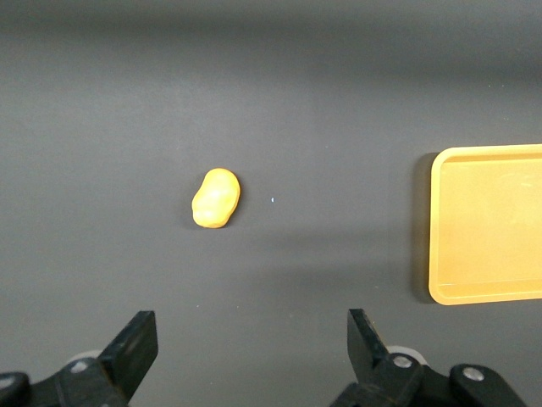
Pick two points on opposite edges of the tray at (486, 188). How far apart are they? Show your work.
Real span ≈ 26.3 cm
Opposite edges: (485, 147), (485, 302)
Span in pixels = 302 − 147 = 155 px
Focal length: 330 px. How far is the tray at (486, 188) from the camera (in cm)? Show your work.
Depth = focal length × real span / span in pixels = 330 × 26.3 / 155 = 56.0 cm
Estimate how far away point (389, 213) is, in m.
0.555
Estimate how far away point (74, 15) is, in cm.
48.8
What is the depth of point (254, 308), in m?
0.559
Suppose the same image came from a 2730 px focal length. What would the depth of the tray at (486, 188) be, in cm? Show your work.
Depth = focal length × real span / span in pixels = 2730 × 26.3 / 155 = 463.2 cm
